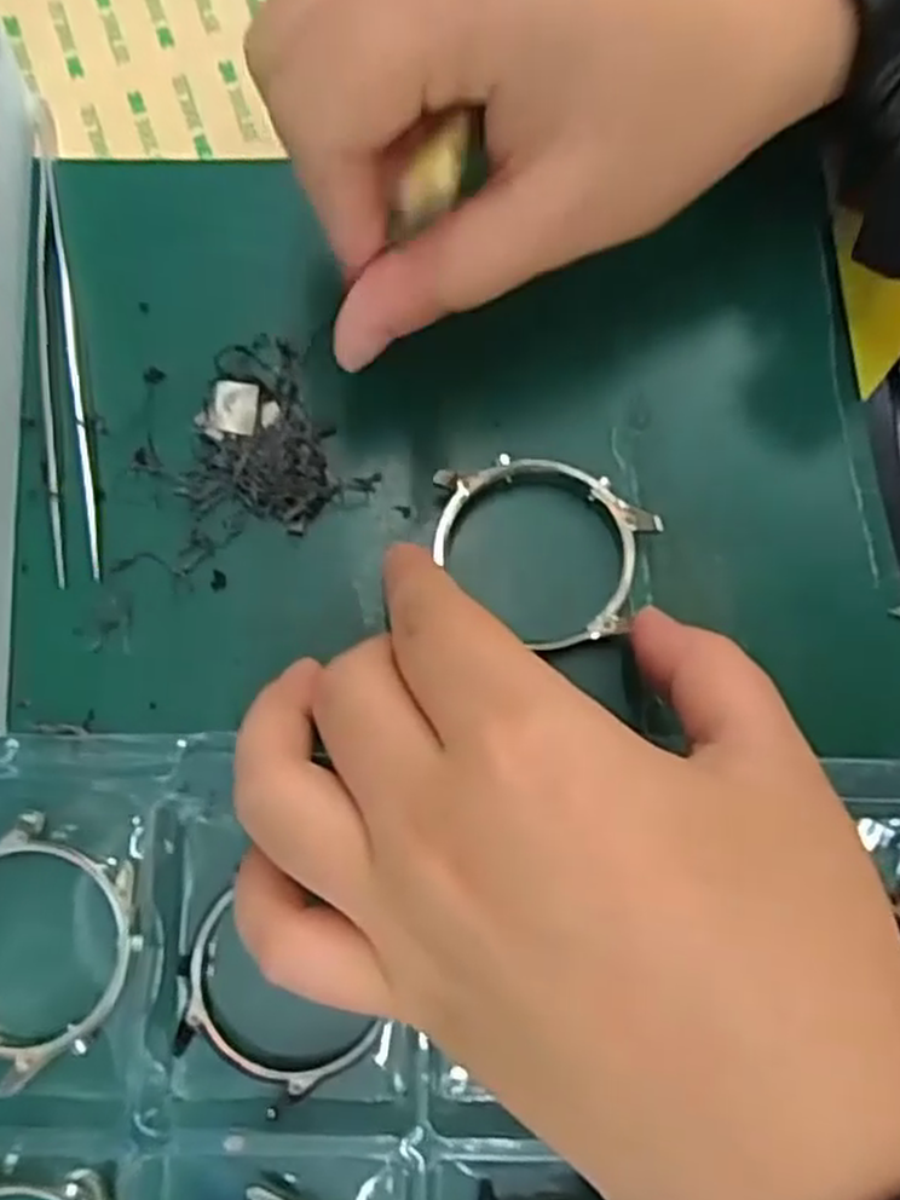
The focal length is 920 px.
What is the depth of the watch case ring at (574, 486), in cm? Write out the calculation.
Edge pixels: (433, 530), (663, 530)
Physical size ≈ 5.5 cm
Apparent size = 663 - 433 = 230 px
Distance = focal length · physical size / apparent size = 920 · 5.5 / 230 = 22.0 cm
